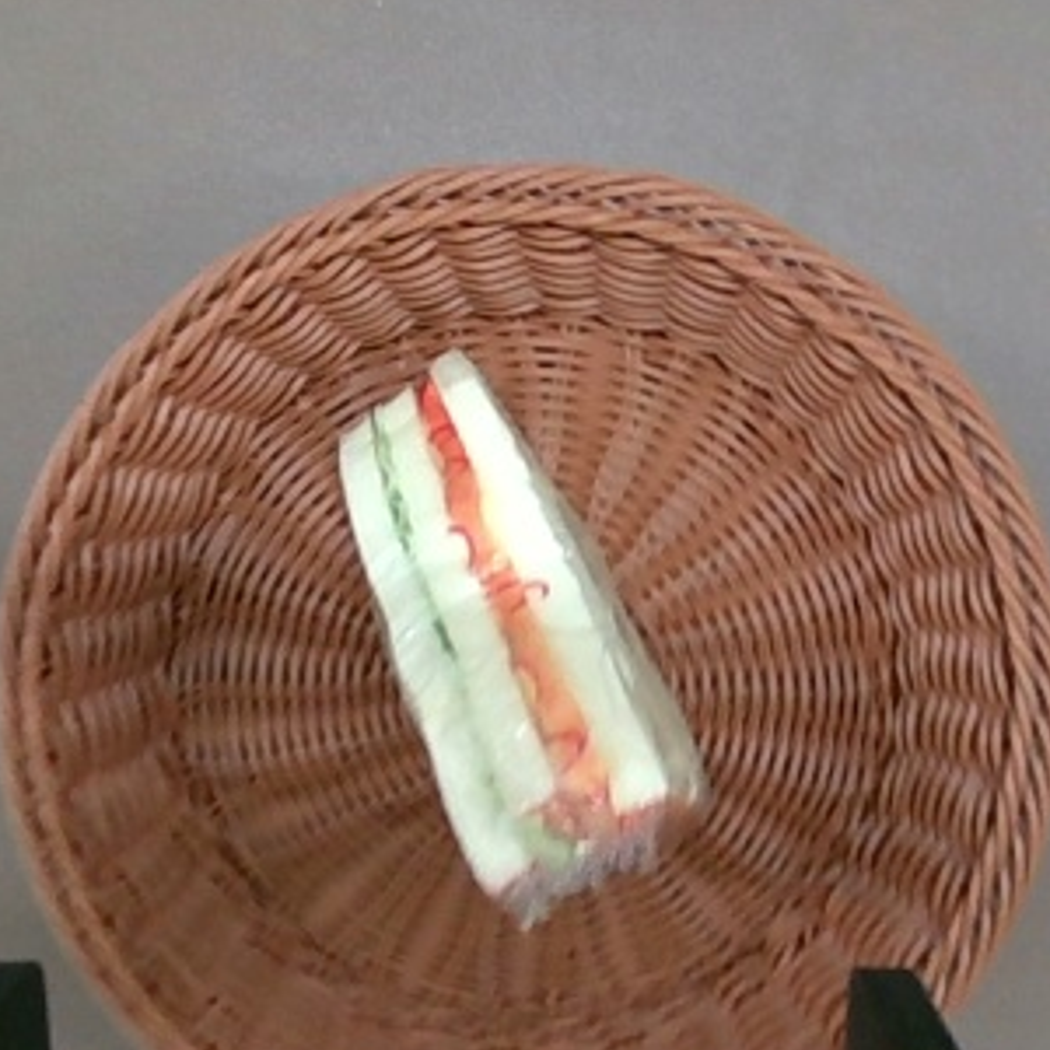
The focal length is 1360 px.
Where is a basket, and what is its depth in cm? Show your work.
Pixel: (796, 484)
Endpoints: (136, 1038), (918, 332)
Apparent size = sqrt((918 - 136)^2 + (1038 - 332)^2) = 1054 px
True size: about 28.8 cm
Depth = focal length * true size / apparent size = 1360 * 28.8 / 1054 = 37.2 cm
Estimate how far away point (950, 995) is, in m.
0.38
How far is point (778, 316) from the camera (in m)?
0.36
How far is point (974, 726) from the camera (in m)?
0.38
